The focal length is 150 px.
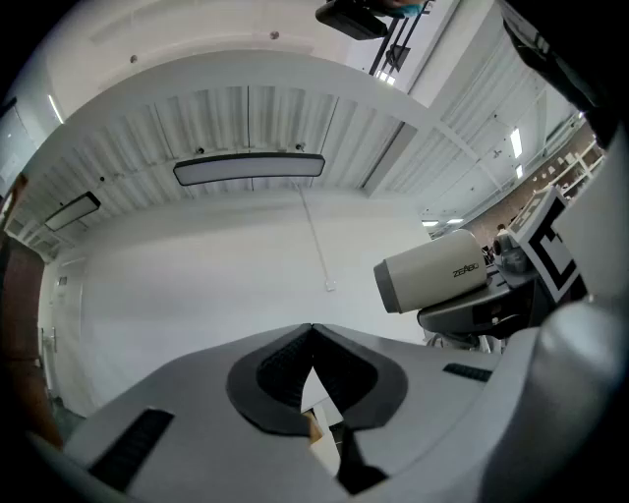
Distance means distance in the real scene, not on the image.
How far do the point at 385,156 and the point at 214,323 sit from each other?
8.262 ft

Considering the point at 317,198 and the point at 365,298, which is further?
the point at 317,198

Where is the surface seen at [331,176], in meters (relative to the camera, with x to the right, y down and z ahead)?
(0.211, -0.949, 1.763)

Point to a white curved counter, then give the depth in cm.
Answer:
(246, 286), 115.3 cm

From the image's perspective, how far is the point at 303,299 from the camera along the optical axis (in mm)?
1206

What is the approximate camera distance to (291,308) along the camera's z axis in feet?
3.783

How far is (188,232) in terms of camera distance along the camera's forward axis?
4.013ft

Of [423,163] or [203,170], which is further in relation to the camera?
[423,163]

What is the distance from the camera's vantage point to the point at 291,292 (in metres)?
1.213

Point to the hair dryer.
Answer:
[432, 275]

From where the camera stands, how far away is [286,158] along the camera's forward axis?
98.0 centimetres

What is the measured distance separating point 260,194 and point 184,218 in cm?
90.1

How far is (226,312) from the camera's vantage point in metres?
1.027

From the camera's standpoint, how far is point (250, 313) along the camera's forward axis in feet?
3.498

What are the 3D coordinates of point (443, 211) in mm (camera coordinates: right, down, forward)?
(3503, -1068, 3228)

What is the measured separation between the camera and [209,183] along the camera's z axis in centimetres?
135.3

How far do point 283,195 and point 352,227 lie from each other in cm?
88.4

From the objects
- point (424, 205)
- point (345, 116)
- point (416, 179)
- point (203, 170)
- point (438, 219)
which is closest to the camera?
point (203, 170)

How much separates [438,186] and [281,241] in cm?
309.2
